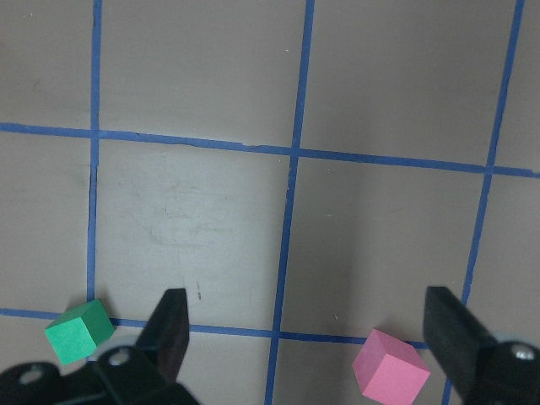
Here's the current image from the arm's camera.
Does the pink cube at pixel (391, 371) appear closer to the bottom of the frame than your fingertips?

Yes.

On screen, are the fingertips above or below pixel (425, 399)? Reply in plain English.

In the image, the fingertips are above pixel (425, 399).

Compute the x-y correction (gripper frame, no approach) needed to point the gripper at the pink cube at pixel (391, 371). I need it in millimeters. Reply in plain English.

The alignment correction needed for the pink cube at pixel (391, 371) in the tool frame is 116 millimeters right and 220 millimeters down.

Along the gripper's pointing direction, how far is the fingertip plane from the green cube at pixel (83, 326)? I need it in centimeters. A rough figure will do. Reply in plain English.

Along the gripper's pointing direction, the green cube at pixel (83, 326) lies ahead of the fingertips by 26 centimeters.

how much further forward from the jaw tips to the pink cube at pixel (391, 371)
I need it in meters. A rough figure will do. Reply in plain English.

Only counting the approach direction, the pink cube at pixel (391, 371) is forward of the fingertip plane by 0.27 meters.

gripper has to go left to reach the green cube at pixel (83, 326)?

yes

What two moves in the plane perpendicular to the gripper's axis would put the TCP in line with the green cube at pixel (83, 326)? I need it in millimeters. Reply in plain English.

To line the gripper up with the green cube at pixel (83, 326) in its own frame, it should move 239 millimeters left and 163 millimeters down.

